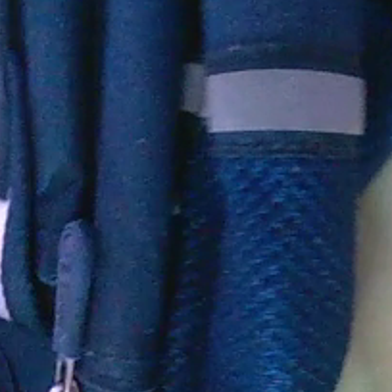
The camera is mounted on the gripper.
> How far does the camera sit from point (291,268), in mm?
approximately 131 mm
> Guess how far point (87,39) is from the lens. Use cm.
approximately 16.9 cm
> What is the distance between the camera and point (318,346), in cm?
approximately 13.2 cm
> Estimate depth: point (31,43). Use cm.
approximately 17.8 cm
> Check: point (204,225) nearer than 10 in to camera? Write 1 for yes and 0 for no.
1
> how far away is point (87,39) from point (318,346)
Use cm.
approximately 8.3 cm
